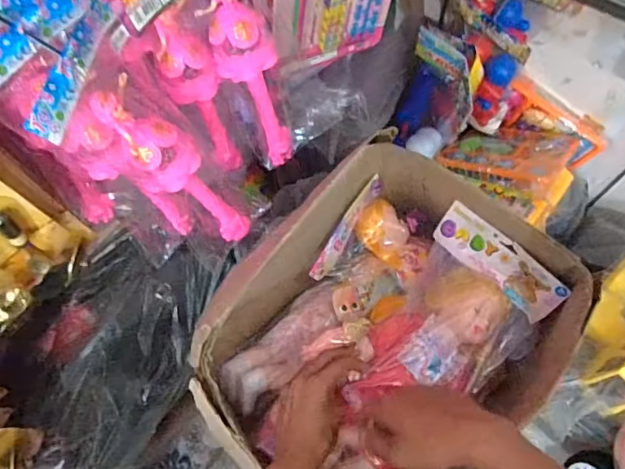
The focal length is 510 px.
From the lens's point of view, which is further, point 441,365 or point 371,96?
point 371,96

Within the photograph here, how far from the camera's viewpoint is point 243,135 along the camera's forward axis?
870mm

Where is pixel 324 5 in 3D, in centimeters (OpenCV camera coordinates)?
(1.9, -34.4, 75.8)

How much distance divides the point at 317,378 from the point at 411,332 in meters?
0.17

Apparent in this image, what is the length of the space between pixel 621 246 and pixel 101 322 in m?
1.29

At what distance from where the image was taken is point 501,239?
2.301ft

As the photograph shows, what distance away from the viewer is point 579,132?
1261 millimetres

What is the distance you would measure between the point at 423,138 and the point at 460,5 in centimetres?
28.6

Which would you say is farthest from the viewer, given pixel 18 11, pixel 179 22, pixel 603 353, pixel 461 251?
pixel 603 353

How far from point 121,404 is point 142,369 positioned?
2.95 inches

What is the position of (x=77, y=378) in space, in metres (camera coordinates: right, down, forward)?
(-0.437, 0.269, 0.956)

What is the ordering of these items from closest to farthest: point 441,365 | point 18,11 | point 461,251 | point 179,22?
point 18,11, point 179,22, point 441,365, point 461,251

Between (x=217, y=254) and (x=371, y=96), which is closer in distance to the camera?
(x=217, y=254)

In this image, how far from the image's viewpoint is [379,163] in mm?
775

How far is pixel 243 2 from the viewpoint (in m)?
0.57

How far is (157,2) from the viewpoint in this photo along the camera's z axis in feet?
1.26

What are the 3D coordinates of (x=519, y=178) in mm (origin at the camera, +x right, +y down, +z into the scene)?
(460, -125, 1115)

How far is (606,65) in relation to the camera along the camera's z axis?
1.12 meters

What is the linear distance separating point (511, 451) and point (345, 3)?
0.65 m

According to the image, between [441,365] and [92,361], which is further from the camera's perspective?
[92,361]

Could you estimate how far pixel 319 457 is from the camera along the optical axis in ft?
1.76

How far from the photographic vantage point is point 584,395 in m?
1.12

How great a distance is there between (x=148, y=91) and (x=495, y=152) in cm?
86.9
